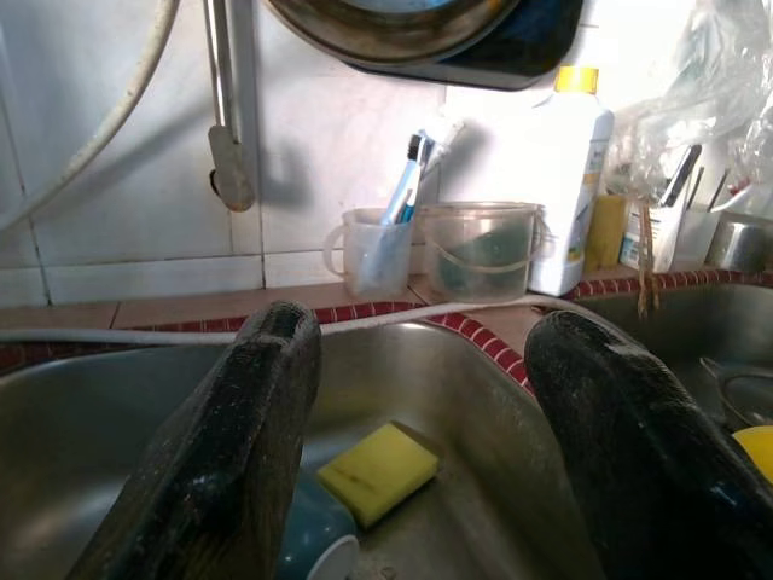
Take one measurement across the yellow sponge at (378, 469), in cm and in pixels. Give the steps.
Physical size ≈ 6.9 cm
Endpoints: (358, 443), (402, 500)
Size in pixels = sqrt((402 - 358)^2 + (500 - 443)^2) = 72 px
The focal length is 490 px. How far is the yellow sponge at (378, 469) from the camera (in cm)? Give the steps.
Depth = focal length * physical size / size in pixels = 490 * 6.9 / 72 = 47.0 cm
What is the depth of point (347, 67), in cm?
45.4
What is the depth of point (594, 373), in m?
0.08
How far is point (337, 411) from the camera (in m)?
0.47
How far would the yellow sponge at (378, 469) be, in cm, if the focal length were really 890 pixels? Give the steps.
Depth = focal length * physical size / size in pixels = 890 * 6.9 / 72 = 85.3 cm
